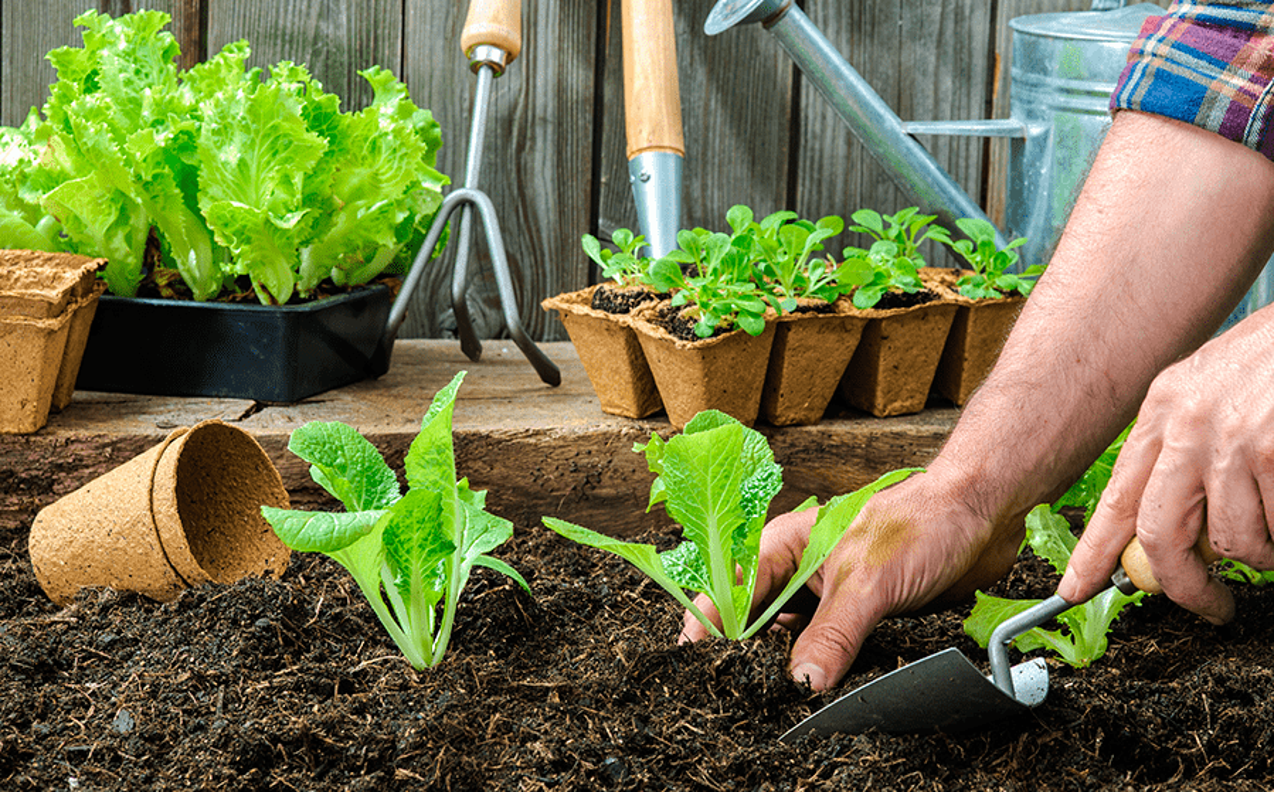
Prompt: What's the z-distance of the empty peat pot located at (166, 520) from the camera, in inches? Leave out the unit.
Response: 24.8

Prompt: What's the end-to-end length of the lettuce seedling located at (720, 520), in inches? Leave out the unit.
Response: 5.7

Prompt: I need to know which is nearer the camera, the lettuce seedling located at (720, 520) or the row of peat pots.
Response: lettuce seedling

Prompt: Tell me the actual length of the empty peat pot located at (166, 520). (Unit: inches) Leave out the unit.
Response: 4.6

